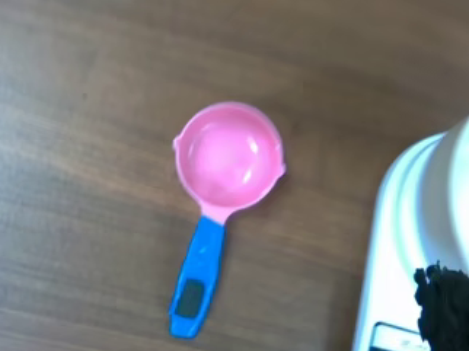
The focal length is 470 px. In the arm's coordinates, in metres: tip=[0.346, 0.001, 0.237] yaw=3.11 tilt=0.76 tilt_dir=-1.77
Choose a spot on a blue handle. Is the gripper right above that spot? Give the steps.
Blue handle: at (204, 252)
Going straight down, the gripper lands at: (149, 273)
Error right in the picture ≈ 0.036 m
Error up in the picture ≈ 0.014 m
Picture right, in the arm's axes = (cos(yaw), sin(yaw)) = (cos(3.11), sin(3.11)) = (-1.000, 0.032)
Picture up, in the arm's axes = (-sin(yaw), cos(yaw)) = (-0.032, -1.000)
Move = error right · picture right + error up · picture up = 0.036 · (-1.000, 0.032) + 0.014 · (-0.032, -1.000) = (-0.036, -0.013) m
Target = tip + move = (0.346, 0.001) + (-0.036, -0.013) = (0.310, -0.012) m
Length of the move = √((-0.036)² + (-0.013)²) = 0.038 m
Lined up (within 0.02 m)? 0.038 ≥ 0.02, so no
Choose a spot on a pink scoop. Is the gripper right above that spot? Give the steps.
Pink scoop: at (227, 143)
Going straight down, the gripper lands at: (149, 273)
Error right in the picture ≈ 0.053 m
Error up in the picture ≈ 0.094 m
Picture right, in the arm's axes = (cos(yaw), sin(yaw)) = (cos(3.11), sin(3.11)) = (-1.000, 0.032)
Picture up, in the arm's axes = (-sin(yaw), cos(yaw)) = (-0.032, -1.000)
Move = error right · picture right + error up · picture up = 0.053 · (-1.000, 0.032) + 0.094 · (-0.032, -1.000) = (-0.056, -0.092) m
Target = tip + move = (0.346, 0.001) + (-0.056, -0.092) = (0.290, -0.091) m
Length of the move = √((-0.056)² + (-0.092)²) = 0.108 m
Lined up (within 0.02 m)? 0.108 ≥ 0.02, so no
